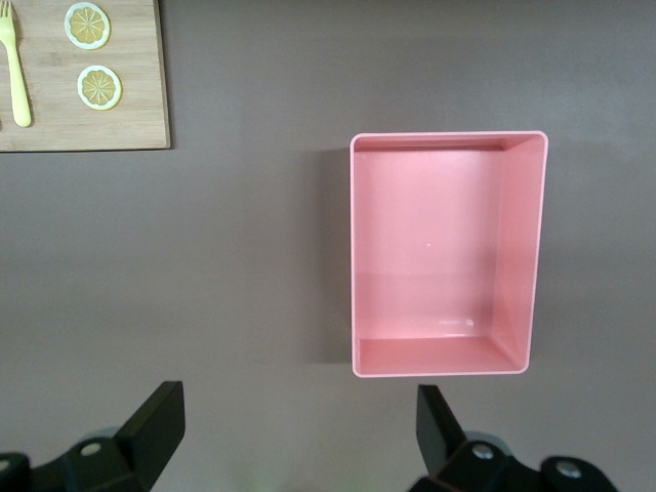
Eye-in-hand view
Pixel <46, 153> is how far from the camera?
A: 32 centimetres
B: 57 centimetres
B

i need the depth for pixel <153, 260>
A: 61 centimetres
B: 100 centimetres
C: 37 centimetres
A

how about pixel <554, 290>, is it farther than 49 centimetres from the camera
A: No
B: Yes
B

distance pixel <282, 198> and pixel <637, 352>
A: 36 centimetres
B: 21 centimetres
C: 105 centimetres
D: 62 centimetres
D

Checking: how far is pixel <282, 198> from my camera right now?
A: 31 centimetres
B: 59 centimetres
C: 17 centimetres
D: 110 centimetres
B

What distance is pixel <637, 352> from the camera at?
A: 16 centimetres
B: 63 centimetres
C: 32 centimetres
B

